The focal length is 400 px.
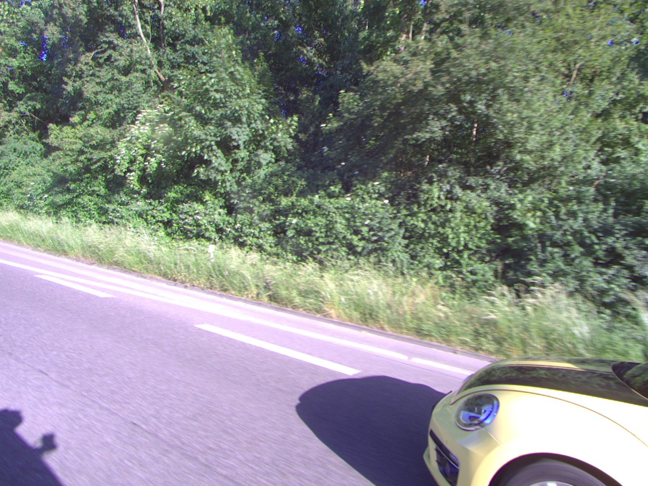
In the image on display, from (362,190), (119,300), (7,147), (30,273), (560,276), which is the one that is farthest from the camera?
(7,147)

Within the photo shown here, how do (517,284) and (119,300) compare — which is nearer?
(119,300)

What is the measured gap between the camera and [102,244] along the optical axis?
13.6m

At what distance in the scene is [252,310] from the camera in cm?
907

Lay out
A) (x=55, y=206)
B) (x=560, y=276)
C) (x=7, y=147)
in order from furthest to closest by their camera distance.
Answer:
(x=7, y=147) > (x=55, y=206) > (x=560, y=276)

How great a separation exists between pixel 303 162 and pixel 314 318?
958 centimetres

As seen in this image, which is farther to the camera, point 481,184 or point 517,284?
point 481,184

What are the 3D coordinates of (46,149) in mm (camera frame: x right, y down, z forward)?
(-21827, -7061, 32389)

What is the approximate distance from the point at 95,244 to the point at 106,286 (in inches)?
217

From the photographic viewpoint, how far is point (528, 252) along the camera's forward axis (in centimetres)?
977

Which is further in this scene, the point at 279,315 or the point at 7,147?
the point at 7,147

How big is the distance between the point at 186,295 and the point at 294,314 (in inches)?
110

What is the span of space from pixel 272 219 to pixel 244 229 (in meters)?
1.01

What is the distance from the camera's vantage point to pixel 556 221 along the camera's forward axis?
9.63 meters

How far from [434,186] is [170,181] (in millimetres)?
11204

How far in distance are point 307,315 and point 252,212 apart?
21.6 ft

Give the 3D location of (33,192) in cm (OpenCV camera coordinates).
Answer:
(-1609, -265, 2281)

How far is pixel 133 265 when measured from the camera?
514 inches

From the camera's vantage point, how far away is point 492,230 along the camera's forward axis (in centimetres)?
1196

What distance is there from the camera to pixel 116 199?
1895 cm

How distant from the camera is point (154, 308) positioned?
311 inches

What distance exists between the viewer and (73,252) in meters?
15.3

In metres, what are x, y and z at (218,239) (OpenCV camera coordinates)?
(-3.86, -0.10, 14.86)
